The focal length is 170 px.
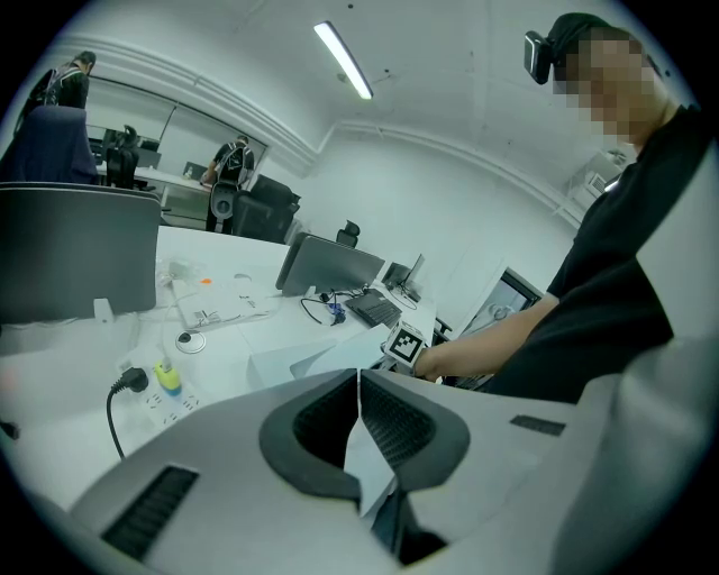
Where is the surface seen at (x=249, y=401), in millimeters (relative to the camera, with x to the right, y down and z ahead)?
(-50, 53, 62)

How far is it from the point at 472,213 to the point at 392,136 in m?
1.861

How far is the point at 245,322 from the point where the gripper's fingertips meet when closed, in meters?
0.439

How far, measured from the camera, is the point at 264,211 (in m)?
1.085

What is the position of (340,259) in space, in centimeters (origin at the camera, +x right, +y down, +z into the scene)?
(-7.8, -12.3, 75.0)

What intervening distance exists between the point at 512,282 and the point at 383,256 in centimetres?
205.6

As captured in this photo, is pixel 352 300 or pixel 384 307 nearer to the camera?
pixel 352 300

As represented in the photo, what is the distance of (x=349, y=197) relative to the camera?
2927mm

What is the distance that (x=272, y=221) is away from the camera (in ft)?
3.910

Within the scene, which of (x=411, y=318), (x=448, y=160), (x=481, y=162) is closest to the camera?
(x=411, y=318)

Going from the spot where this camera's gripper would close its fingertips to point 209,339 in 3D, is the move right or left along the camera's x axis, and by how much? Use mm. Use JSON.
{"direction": "left", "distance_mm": 346}

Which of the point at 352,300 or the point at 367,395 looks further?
the point at 352,300

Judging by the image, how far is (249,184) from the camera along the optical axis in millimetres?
2647

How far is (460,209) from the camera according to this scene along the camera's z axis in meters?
2.148

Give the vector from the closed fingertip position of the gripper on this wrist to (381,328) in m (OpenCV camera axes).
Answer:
(0.085, 0.114, 0.562)

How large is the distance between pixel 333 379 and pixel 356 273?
2.892 feet

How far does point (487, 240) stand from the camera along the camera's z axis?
201.6cm

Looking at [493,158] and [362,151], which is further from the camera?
[362,151]

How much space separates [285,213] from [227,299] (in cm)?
107.2

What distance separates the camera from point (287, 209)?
1246mm

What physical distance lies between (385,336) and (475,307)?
2.060 meters

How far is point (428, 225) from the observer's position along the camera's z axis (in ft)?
7.793

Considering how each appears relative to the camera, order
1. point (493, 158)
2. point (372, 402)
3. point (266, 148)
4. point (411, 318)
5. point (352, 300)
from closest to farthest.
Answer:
point (372, 402) < point (352, 300) < point (411, 318) < point (493, 158) < point (266, 148)

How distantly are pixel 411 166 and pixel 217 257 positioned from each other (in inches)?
117.96

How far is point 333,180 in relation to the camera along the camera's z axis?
3.064 meters

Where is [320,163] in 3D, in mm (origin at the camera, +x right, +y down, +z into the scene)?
(-818, -2708, 3181)

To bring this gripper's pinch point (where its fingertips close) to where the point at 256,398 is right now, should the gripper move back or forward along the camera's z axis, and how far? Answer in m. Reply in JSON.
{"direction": "back", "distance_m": 0.045}
